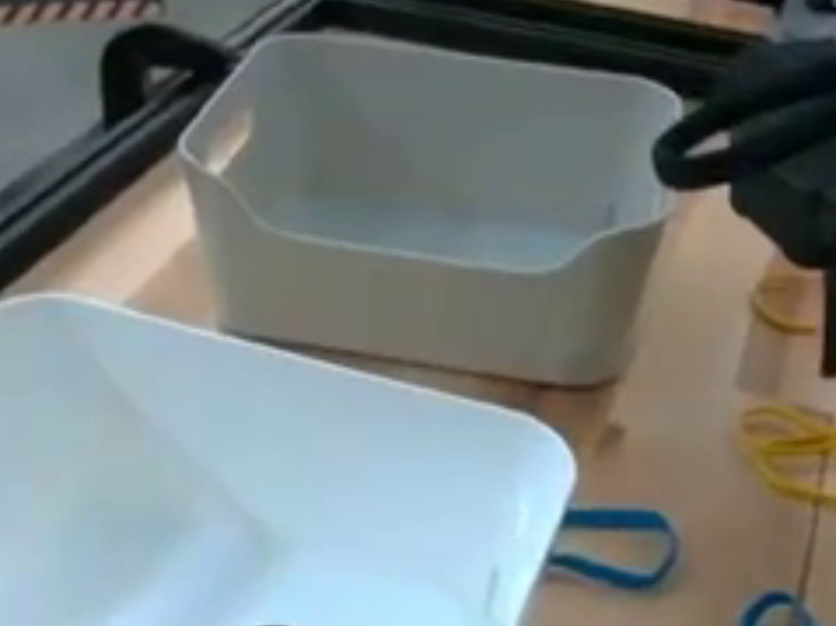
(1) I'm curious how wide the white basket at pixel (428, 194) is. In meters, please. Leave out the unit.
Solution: 0.183
